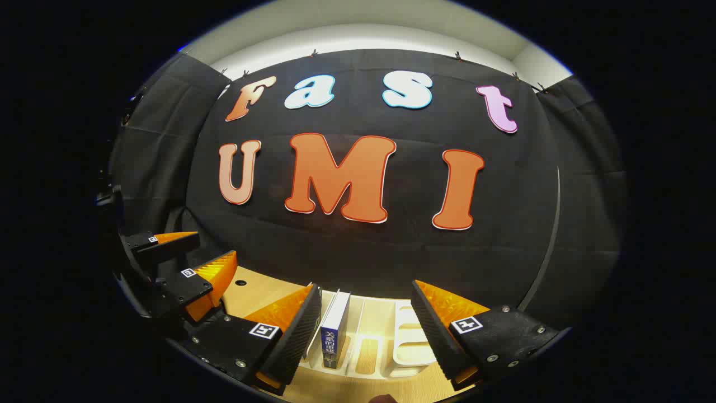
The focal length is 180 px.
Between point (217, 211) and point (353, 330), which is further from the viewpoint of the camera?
point (217, 211)

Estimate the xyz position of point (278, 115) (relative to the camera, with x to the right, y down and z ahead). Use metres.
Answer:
(-0.325, -0.416, 0.592)

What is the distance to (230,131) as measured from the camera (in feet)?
2.049

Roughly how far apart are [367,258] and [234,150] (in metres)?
0.762

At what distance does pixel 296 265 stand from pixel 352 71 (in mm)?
946

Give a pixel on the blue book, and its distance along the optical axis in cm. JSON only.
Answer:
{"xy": [334, 330], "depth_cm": 21.7}

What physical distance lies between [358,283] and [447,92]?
0.931m

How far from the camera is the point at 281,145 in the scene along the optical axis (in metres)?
0.592

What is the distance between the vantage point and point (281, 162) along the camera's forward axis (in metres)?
0.597

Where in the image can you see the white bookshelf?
(414, 341)

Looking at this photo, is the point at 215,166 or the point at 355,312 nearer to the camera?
the point at 355,312

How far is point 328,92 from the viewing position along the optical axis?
56.8 cm

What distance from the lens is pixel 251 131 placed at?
60.8 centimetres

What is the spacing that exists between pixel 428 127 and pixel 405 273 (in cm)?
60.0

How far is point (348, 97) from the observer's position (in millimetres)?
557

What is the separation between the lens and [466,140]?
514 mm

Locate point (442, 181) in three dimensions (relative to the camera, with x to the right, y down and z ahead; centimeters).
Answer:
(27.2, -9.3, 53.9)

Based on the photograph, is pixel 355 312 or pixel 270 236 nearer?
pixel 355 312

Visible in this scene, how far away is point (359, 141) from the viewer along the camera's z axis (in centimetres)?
55.1
